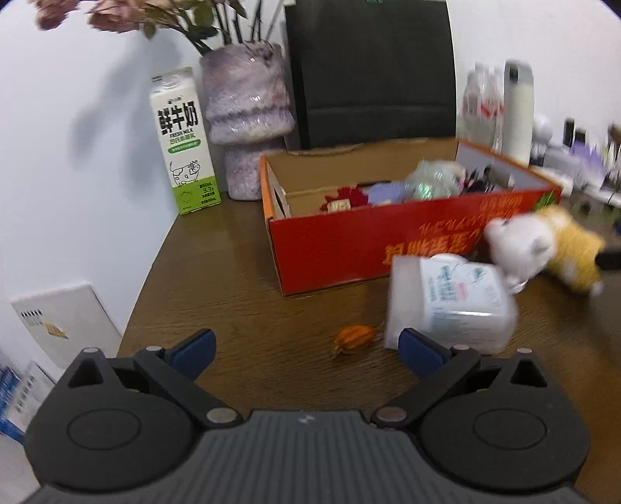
Between the milk carton near (184, 141) and the small orange dried fruit near (353, 339), which one has the shorter length in reality?
the small orange dried fruit

On screen, must the small orange dried fruit near (353, 339) move down or up to reach the open orange cardboard box near (342, 247)?
up

Which vertical direction in the frame gets the milk carton near (184, 141) over to the white label?
down

From the viewpoint of the camera, is the open orange cardboard box near (342, 247) to the right or left of the milk carton near (184, 141)?
right

in terms of distance from the camera, is the small orange dried fruit near (353, 339) farther or closer than the milk carton near (184, 141)?
closer

